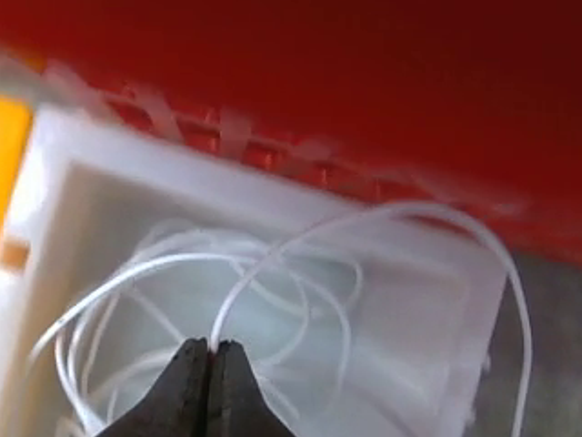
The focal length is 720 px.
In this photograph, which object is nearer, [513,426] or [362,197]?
[362,197]

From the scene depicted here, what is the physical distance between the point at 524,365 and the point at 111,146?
6.98 inches

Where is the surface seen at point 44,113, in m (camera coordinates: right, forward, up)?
(-0.056, 0.161, 0.024)

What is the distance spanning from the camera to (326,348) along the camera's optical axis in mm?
246

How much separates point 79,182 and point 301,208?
0.053 metres

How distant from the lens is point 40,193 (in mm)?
160

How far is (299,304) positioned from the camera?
24.3 centimetres

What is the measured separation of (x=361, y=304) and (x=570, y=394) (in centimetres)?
9.2

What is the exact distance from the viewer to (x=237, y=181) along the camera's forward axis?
0.558ft

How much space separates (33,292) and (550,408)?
19.5cm

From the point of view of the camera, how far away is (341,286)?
242 millimetres

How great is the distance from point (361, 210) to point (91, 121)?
0.067m

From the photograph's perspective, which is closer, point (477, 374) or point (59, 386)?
point (477, 374)

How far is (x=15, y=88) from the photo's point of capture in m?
0.235

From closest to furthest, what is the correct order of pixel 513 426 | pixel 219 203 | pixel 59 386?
pixel 219 203
pixel 59 386
pixel 513 426

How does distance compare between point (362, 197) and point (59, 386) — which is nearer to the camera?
point (362, 197)

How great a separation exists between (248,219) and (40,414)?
0.347 ft

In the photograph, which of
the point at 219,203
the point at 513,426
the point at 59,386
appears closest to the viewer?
the point at 219,203

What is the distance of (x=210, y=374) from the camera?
0.115 m

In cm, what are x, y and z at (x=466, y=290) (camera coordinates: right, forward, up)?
(4.3, 17.9, -1.8)

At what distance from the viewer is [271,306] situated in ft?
0.799

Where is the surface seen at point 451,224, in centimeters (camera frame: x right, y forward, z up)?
(3.9, 17.9, -0.2)

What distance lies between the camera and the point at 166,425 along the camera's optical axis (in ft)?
0.298
